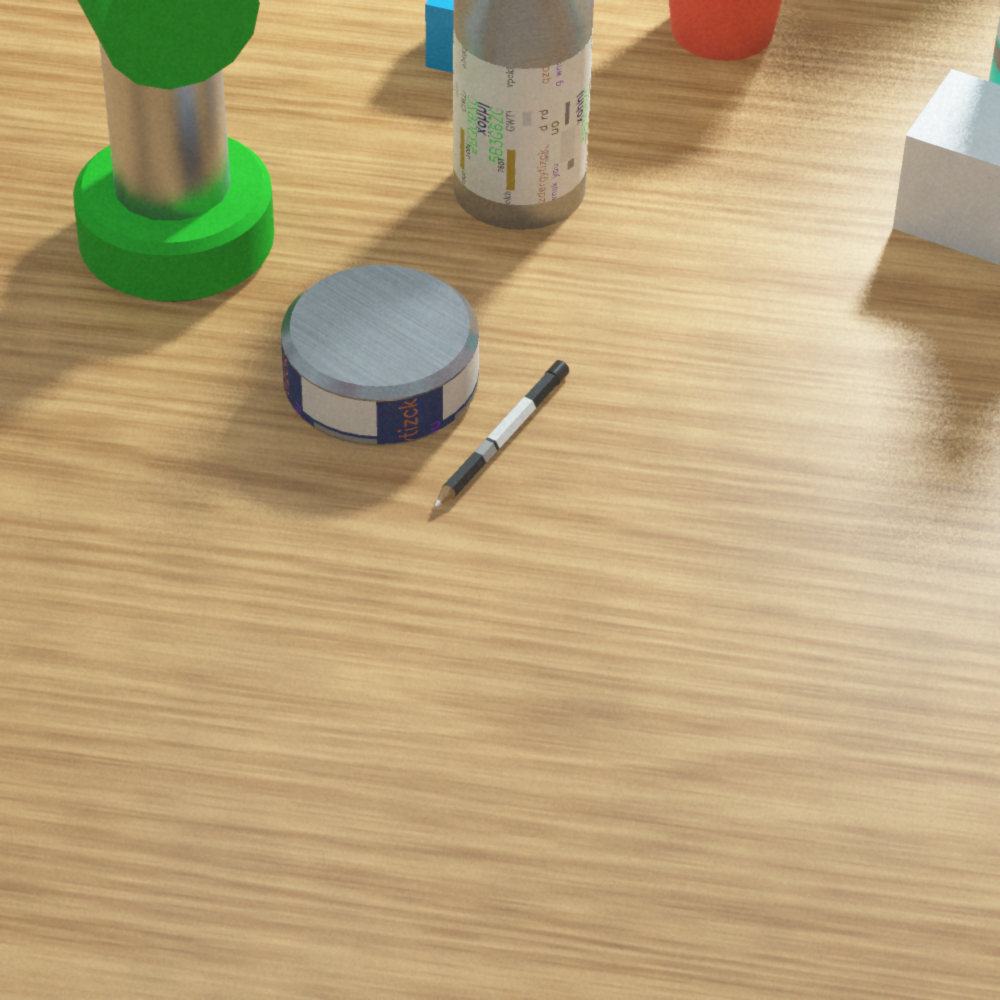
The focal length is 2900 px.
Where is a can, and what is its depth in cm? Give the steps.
Pixel: (380, 355)
Edges: (282, 355), (478, 355)
Size in pixels = 478 - 282 = 196 px
Physical size: about 8.3 cm
Depth = focal length * physical size / size in pixels = 2900 * 8.3 / 196 = 122.8 cm
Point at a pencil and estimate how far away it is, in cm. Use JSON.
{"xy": [503, 431], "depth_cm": 123.7}
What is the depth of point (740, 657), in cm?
116.0
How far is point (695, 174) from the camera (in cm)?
137.0
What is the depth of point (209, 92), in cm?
125.1
